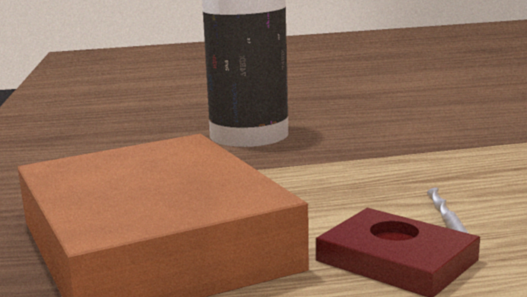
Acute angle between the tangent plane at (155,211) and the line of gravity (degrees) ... 90
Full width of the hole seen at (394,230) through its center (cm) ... 2.4
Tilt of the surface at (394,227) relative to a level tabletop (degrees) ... 90
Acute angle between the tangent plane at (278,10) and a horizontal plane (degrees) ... 89
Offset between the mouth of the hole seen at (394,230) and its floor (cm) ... 0.7
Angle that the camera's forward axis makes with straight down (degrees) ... 72
